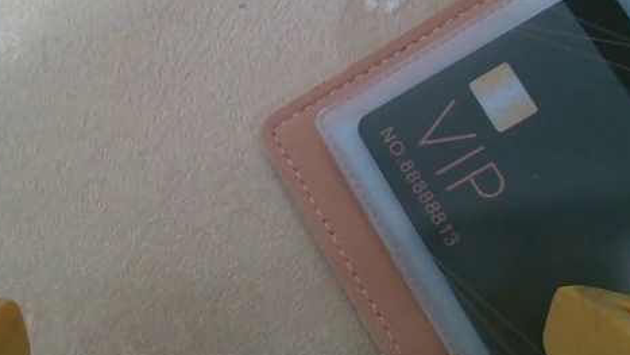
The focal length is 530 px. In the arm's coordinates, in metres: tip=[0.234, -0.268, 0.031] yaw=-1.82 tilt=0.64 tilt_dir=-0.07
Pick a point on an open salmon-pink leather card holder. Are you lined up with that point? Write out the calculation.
Open salmon-pink leather card holder: pixel (350, 249)
Going straight down, the gripper lands at: (291, 301)
Gap right in the image ≈ 0.012 m
Gap up in the image ≈ 0.010 m
Image right, in the arm's axes = (cos(yaw), sin(yaw)) = (cos(-1.82), sin(-1.82)) = (-0.247, -0.969)
Image up, in the arm's axes = (-sin(yaw), cos(yaw)) = (0.969, -0.247)
Move = gap right × image right + gap up × image up = 0.012 × (-0.247, -0.969) + 0.010 × (0.969, -0.247) = (0.007, -0.014) m
Goal = tip + move = (0.234, -0.268) + (0.007, -0.014) = (0.241, -0.282) m
Length of the move = √(0.007² + (-0.014)²) = 0.016 m
Lined up (within 0.02 m)? 0.016 < 0.02, so yes
